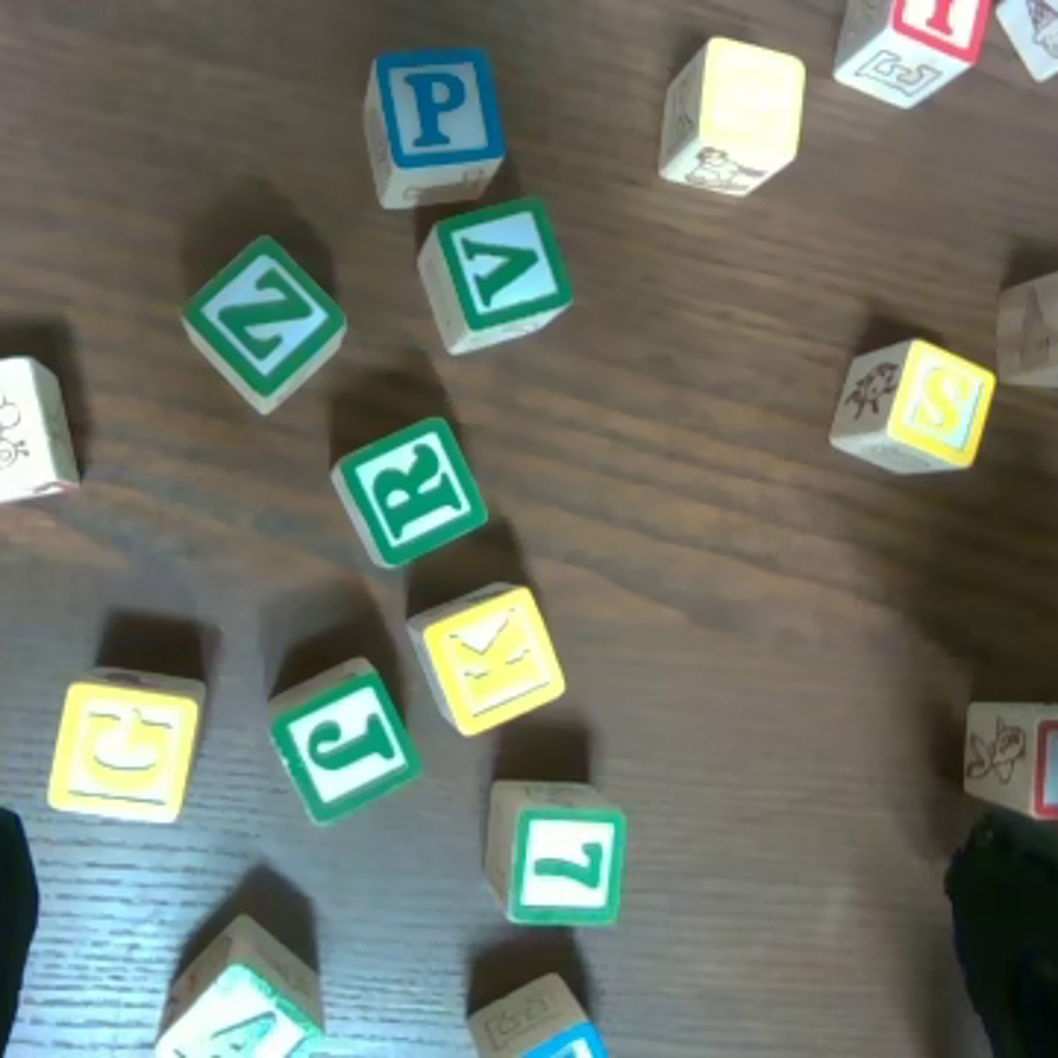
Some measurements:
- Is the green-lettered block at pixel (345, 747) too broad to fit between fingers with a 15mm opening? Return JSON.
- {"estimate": true}
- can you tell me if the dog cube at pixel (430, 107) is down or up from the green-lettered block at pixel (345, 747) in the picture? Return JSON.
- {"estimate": "up"}
